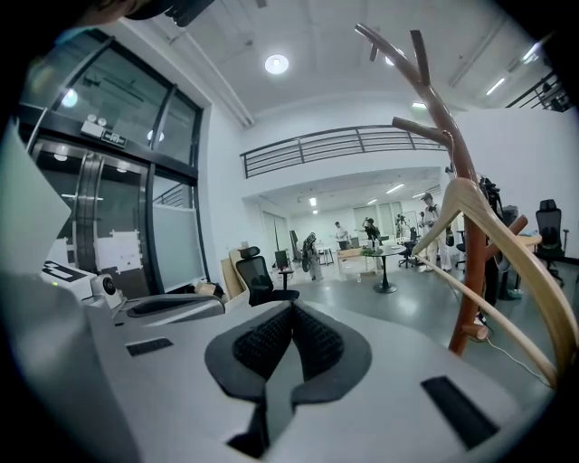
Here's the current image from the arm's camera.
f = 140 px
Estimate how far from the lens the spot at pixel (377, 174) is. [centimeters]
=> 331.7 cm
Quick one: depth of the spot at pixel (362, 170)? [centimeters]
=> 317.3 cm
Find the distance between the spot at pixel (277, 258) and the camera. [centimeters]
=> 518.3 cm
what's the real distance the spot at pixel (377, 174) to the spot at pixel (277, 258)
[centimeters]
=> 439.6 cm
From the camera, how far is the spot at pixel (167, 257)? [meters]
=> 1.769 m
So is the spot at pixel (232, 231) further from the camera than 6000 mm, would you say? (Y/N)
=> N
